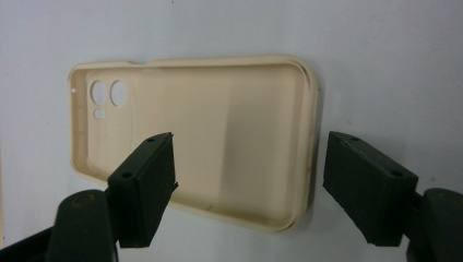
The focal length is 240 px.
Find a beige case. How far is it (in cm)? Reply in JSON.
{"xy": [234, 105], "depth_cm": 12.4}
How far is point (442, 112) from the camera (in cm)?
8.7
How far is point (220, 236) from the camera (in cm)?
13.4
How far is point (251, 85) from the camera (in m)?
0.12
